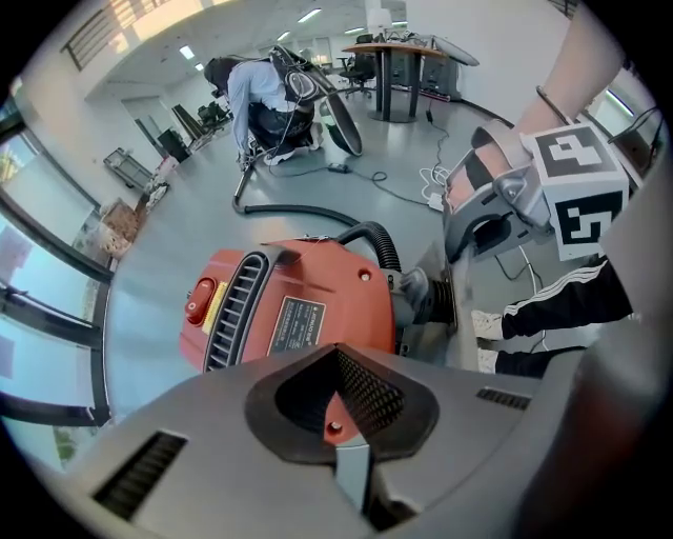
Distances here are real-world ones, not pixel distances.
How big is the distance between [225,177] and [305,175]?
3.009 feet

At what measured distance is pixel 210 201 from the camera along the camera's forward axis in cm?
105.5

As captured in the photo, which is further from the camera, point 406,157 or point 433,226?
point 406,157

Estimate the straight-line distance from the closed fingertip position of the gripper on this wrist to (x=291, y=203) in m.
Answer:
0.88

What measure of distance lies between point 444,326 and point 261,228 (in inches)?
36.46

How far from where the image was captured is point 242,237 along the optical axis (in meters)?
0.79

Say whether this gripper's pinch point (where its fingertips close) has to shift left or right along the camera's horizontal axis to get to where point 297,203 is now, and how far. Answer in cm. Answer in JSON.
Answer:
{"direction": "left", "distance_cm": 22.0}

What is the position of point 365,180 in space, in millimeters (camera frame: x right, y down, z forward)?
(174, -511, 848)

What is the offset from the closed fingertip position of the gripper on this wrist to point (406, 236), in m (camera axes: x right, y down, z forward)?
(0.300, -0.195, 0.543)

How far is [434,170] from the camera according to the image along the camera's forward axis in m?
0.82

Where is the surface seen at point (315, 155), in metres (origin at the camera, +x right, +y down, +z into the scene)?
(-0.147, -0.865, 1.063)

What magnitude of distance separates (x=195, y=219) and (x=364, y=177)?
128.9 cm

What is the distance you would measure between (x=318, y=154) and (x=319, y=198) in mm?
546

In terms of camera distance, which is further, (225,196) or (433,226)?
(225,196)

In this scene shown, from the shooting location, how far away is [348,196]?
804mm

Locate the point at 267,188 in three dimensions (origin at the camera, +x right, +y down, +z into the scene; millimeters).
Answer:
(-449, -531, 951)

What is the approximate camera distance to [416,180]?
796mm

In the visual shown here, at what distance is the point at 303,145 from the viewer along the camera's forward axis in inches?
40.13

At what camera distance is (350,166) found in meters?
0.93

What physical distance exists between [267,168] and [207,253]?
2.571ft

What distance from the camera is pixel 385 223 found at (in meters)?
0.70

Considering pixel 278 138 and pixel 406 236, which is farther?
pixel 278 138

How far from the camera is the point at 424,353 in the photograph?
44.4 centimetres

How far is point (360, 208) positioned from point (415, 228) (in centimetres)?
28.0
